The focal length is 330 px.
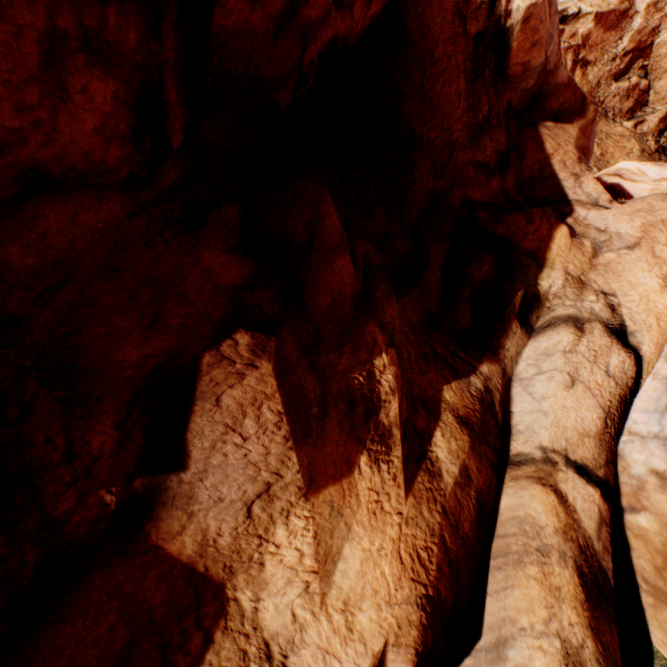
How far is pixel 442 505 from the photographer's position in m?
3.32

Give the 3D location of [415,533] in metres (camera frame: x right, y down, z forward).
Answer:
(0.77, 1.88, 3.15)

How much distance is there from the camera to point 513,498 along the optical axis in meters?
3.97

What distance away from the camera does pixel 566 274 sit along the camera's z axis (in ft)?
18.6

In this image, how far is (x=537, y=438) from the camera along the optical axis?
14.3 ft

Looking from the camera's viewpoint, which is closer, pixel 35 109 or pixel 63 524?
pixel 35 109

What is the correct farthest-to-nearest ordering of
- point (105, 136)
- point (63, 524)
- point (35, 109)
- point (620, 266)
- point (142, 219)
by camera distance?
point (620, 266)
point (142, 219)
point (105, 136)
point (63, 524)
point (35, 109)

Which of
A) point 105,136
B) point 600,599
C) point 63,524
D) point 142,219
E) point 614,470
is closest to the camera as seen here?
point 63,524

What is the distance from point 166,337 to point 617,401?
19.5 feet

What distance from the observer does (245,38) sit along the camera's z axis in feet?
9.25

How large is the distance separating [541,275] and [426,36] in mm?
4456

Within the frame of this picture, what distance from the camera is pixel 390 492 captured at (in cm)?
323

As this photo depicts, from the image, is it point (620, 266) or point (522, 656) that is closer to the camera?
point (522, 656)

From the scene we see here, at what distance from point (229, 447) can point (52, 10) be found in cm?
307

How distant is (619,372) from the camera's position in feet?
16.3

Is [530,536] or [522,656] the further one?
[530,536]

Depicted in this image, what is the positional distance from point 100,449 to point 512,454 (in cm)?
454

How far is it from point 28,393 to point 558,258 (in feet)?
24.0

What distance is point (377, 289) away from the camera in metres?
3.97

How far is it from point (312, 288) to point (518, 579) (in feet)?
12.1

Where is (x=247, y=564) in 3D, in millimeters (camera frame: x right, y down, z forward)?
(-711, 1909, 2758)

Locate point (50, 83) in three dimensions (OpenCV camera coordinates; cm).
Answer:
(-183, -161, 215)

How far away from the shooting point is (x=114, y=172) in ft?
8.57
